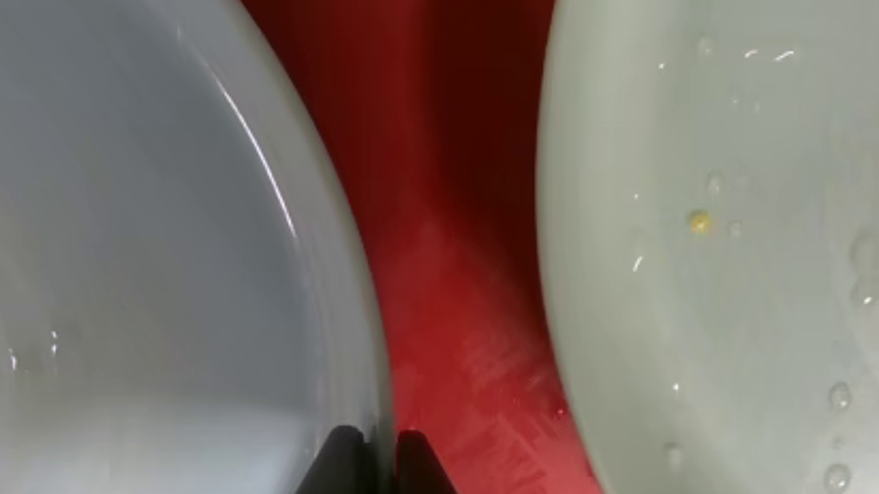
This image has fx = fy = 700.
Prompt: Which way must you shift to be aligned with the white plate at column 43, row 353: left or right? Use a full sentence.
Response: From the hand's current position, the white plate at column 43, row 353 is to the left.

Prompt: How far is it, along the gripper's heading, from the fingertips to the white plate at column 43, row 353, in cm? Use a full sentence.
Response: Measured along the approach axis, the fingertips are short of the white plate at column 43, row 353 by 1.7 centimetres.

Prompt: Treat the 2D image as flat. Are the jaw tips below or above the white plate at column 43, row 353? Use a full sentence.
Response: In the 2D image, the jaw tips are below the white plate at column 43, row 353.

